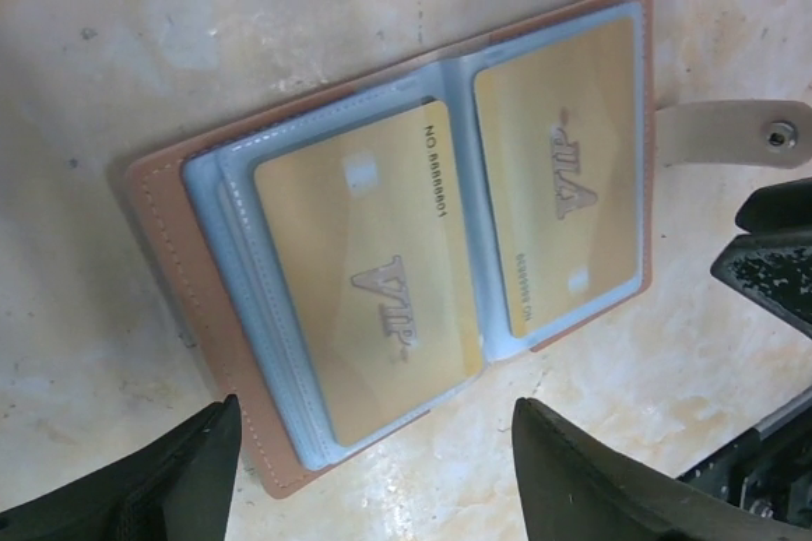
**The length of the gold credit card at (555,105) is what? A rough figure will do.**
Somewhere around 3 in.

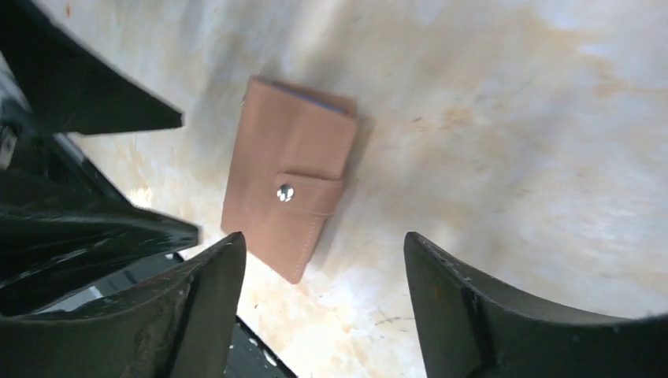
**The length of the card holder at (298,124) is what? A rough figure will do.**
Somewhere around 4 in.

